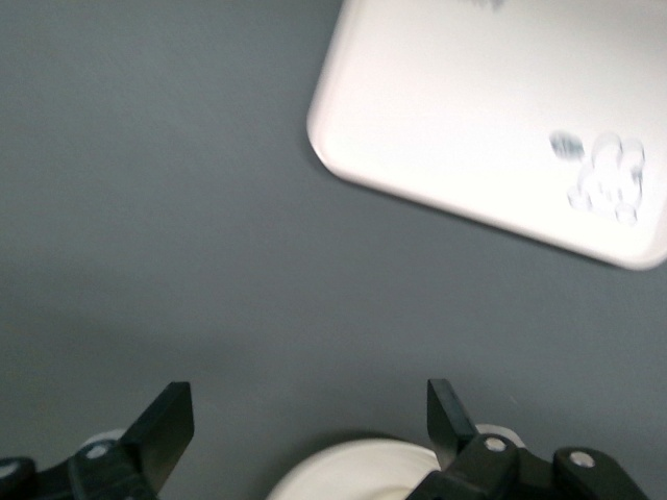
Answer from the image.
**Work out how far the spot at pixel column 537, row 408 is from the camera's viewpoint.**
33.7 cm.

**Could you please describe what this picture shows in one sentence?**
A black robot gripper is above a plain grey surface, with a white rounded-corner object bearing a faint bunny-like drawing at the upper right and part of a round whitish object at the bottom.

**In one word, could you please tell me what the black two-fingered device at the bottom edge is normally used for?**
Gripping

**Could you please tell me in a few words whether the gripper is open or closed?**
It is open.

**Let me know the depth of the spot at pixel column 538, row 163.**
32.2 cm.

